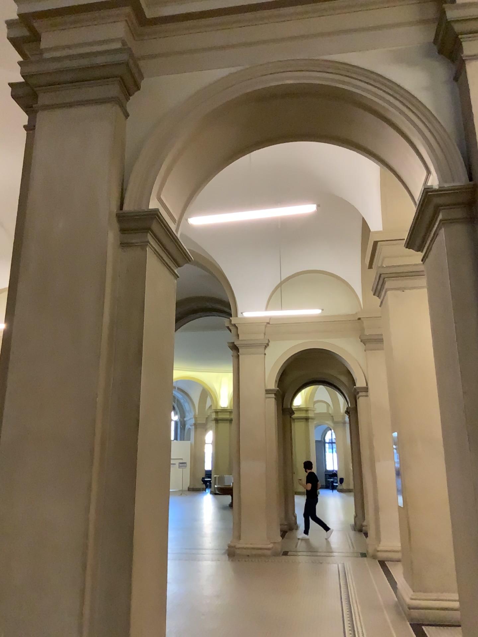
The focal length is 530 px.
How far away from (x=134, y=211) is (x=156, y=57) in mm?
1172

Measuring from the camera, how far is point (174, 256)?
12.0 feet

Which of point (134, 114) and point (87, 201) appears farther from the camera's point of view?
point (134, 114)

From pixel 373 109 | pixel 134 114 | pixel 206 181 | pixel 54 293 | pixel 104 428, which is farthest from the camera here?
pixel 206 181

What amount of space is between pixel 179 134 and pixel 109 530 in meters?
2.42

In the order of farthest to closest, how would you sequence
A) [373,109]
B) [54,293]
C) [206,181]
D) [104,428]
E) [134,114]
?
[206,181] → [134,114] → [373,109] → [54,293] → [104,428]

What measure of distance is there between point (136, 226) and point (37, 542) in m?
1.84

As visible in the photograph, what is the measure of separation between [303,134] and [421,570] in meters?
3.08

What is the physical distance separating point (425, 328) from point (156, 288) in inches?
71.2

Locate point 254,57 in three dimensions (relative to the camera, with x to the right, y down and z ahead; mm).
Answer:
(106, -1688, 3512)

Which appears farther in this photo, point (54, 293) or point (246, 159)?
point (246, 159)

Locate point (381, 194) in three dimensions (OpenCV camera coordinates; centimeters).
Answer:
(109, -90, 405)

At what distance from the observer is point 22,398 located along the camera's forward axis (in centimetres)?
294

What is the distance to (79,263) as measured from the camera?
3090 millimetres

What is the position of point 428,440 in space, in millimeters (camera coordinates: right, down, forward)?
(1225, 829, 3412)

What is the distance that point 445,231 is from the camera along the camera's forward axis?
301cm

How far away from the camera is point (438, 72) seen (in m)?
3.24

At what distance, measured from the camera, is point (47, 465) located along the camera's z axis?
9.19ft

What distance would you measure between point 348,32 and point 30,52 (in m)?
2.10

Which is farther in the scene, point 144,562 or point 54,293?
point 54,293

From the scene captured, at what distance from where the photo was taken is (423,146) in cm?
312

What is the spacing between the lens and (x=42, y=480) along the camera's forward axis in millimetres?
2781

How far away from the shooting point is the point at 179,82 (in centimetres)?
356
